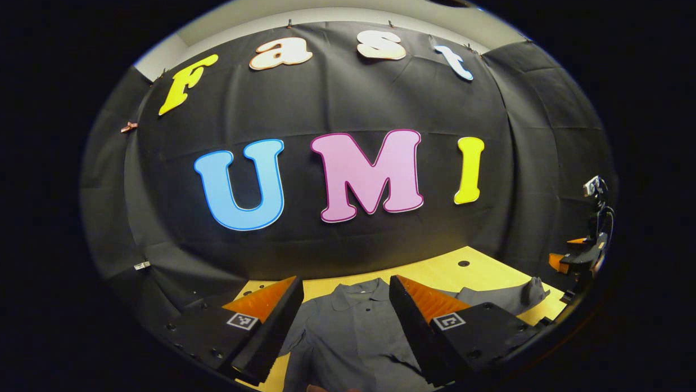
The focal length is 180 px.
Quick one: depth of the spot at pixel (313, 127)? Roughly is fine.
Around 21 inches.
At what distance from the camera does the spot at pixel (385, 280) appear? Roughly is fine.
I'd estimate 25 inches.
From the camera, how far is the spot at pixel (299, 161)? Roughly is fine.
That's 21 inches.
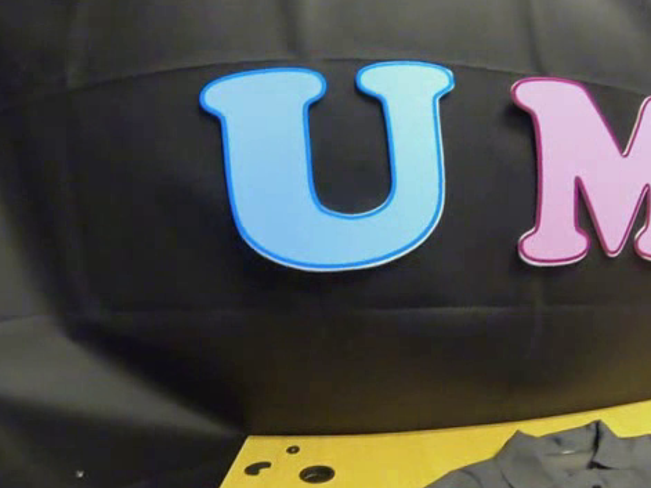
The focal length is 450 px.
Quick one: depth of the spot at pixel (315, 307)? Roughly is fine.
Around 24 inches.
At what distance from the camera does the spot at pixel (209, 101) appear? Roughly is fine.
I'd estimate 22 inches.
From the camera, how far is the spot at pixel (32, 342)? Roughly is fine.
That's 22 inches.
